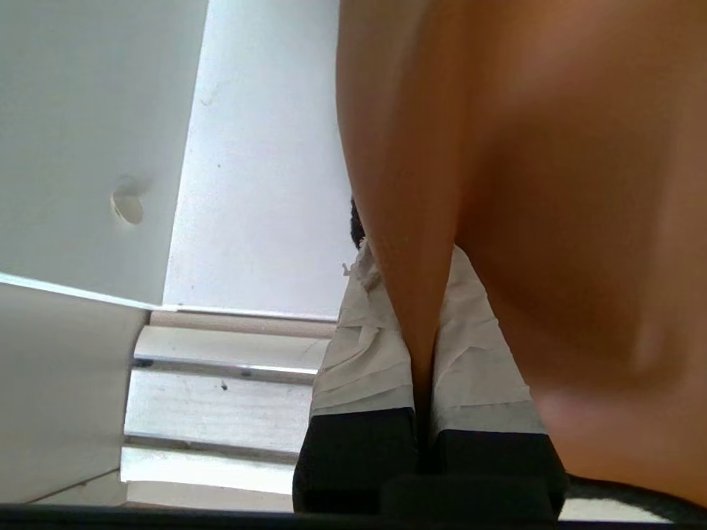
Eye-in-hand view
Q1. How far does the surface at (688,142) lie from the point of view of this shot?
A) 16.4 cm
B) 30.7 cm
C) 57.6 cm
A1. A)

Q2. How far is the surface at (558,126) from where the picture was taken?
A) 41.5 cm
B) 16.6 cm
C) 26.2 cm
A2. B)

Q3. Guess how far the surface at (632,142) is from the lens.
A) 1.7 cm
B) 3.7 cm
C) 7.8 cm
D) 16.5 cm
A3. D)

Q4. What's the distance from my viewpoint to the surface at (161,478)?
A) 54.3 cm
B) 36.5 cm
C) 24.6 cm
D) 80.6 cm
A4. C)

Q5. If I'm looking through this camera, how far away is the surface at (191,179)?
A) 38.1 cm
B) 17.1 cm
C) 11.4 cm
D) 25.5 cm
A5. D)

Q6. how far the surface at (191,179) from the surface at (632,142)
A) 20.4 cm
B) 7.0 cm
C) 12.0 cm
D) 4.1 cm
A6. A)

